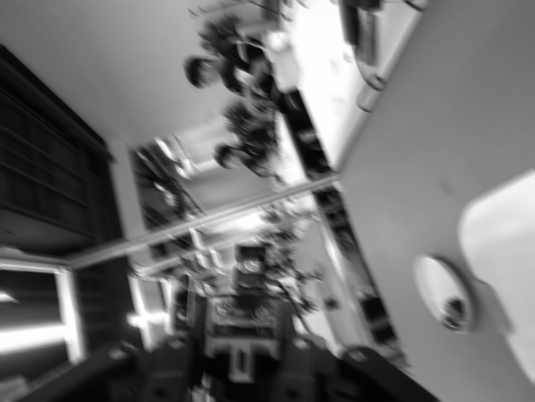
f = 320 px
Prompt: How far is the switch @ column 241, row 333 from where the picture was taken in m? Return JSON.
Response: {"value_m": 0.123}

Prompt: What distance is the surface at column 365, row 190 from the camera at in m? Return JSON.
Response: {"value_m": 1.100}

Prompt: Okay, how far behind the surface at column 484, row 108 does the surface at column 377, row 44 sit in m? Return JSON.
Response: {"value_m": 0.245}

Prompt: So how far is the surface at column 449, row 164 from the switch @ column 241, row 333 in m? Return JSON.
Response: {"value_m": 0.633}

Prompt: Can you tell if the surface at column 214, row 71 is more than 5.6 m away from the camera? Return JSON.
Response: {"value": false}

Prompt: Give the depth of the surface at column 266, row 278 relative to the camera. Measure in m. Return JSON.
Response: {"value_m": 0.157}

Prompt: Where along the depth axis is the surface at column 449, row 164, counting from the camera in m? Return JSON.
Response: {"value_m": 0.628}

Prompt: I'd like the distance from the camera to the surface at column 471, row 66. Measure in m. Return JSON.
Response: {"value_m": 0.505}

